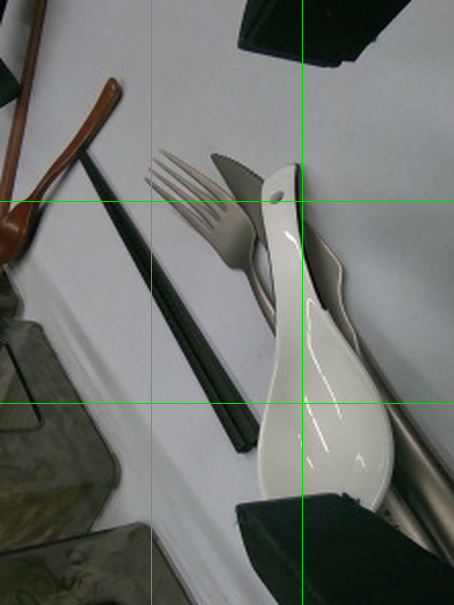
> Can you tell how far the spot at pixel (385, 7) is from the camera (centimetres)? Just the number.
8
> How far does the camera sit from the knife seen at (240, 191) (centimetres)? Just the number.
20
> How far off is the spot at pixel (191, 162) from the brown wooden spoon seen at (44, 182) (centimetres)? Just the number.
15
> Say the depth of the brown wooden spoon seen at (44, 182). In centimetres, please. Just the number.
33
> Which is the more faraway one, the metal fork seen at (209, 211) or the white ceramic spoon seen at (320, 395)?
metal fork
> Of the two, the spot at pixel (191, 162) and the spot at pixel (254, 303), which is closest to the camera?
spot at pixel (254, 303)
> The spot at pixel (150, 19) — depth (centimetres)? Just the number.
28
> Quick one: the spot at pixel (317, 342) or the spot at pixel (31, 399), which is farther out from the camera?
spot at pixel (31, 399)
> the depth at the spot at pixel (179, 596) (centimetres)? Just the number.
18
